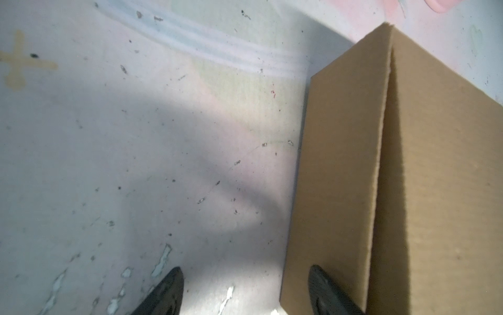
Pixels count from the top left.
Current distance from fingertips to the cardboard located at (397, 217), in centimetres? 7.7
